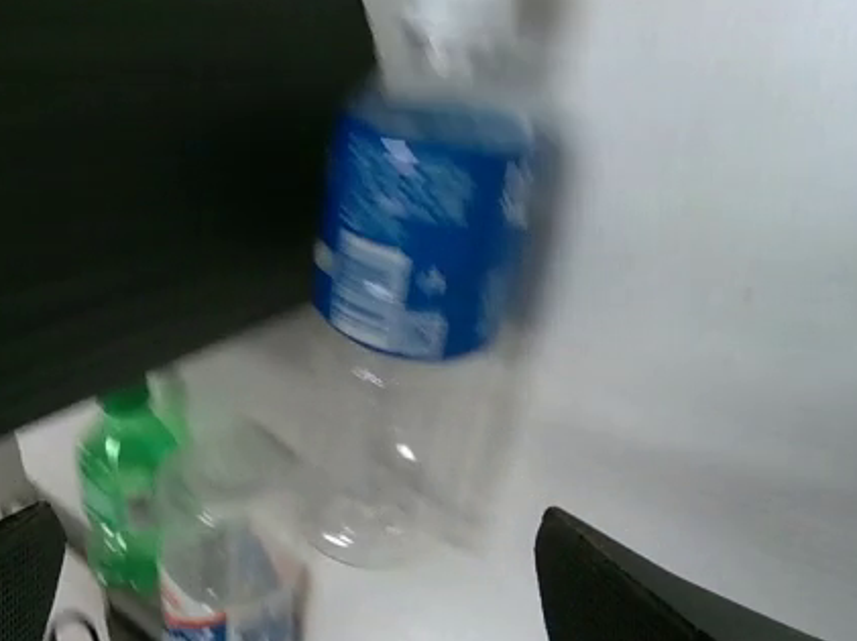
Would the gripper have to move left or right to meet the white-blue label at (x=428, y=182)? Answer: right
